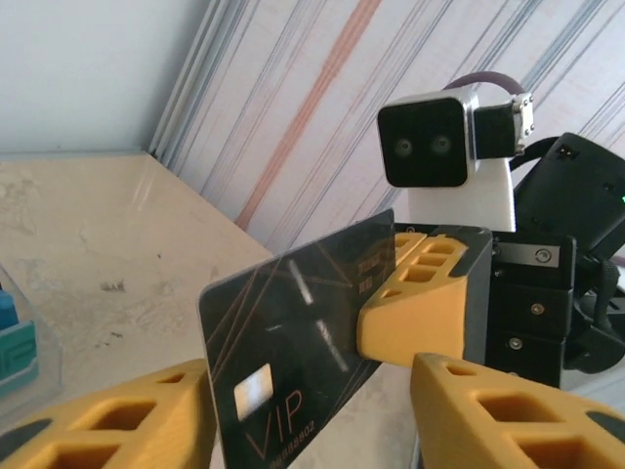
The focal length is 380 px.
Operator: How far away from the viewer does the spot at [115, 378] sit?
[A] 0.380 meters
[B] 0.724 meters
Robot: A
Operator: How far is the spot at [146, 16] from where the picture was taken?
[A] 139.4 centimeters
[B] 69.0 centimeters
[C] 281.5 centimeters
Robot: B
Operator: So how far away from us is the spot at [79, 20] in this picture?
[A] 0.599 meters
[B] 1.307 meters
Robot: A
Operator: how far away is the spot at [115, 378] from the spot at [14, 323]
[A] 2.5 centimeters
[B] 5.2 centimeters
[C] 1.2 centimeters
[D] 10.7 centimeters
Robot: D
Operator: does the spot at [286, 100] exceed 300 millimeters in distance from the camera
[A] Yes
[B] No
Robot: A
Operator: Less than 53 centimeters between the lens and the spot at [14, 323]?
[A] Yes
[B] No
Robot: A
